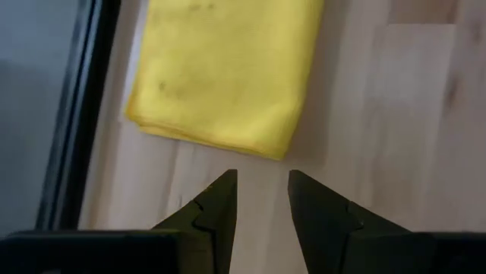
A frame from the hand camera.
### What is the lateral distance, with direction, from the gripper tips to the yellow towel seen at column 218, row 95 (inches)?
Left 1.2 in.

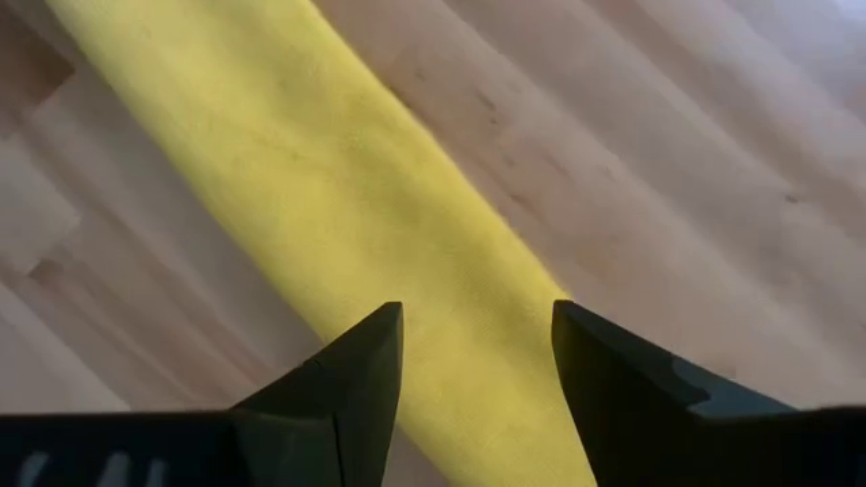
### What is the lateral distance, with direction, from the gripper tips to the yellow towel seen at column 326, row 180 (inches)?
Left 2.4 in.

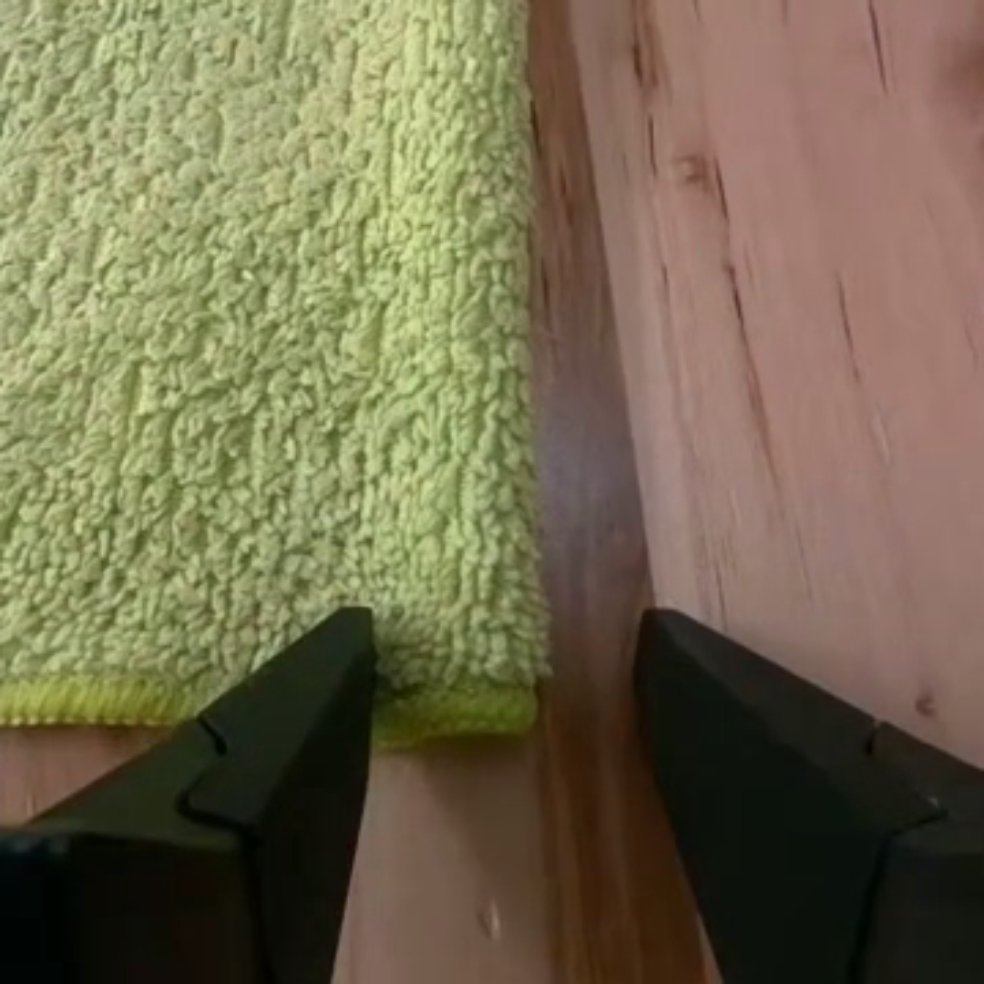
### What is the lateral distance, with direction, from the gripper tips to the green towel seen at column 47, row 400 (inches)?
Left 2.6 in.

